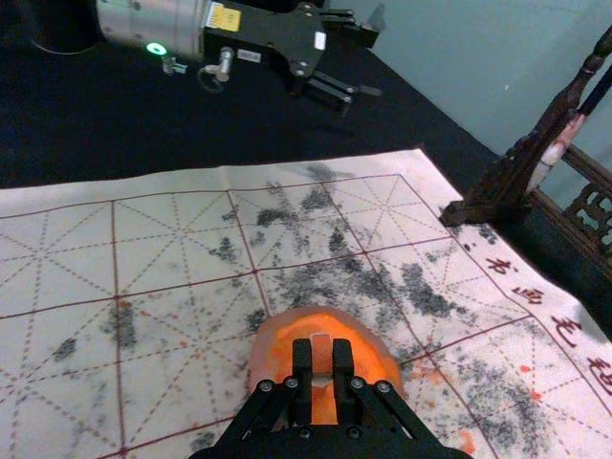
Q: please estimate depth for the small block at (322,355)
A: About 153 millimetres
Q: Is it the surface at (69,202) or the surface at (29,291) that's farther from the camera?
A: The surface at (69,202)
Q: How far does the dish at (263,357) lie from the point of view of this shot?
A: About 231 millimetres
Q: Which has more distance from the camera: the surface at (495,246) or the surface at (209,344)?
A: The surface at (495,246)
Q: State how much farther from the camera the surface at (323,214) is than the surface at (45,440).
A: About 160 millimetres
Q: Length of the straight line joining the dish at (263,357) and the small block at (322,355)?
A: About 89 millimetres
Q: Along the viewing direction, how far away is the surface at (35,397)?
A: About 207 millimetres
